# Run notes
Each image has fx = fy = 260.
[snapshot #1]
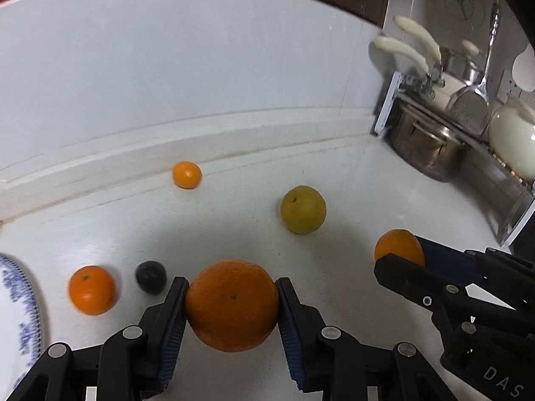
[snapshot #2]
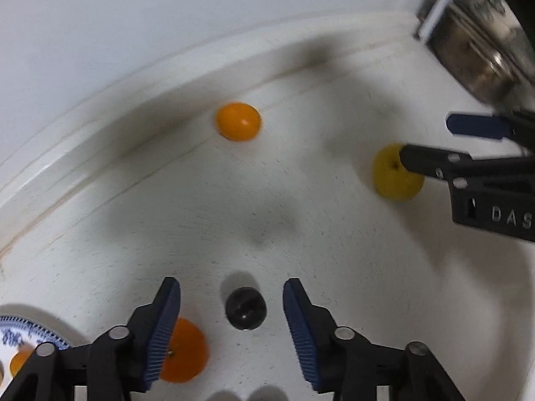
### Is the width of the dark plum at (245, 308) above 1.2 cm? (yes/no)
yes

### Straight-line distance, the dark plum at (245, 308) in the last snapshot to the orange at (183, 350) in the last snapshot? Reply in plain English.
Estimated: 4.4 cm.

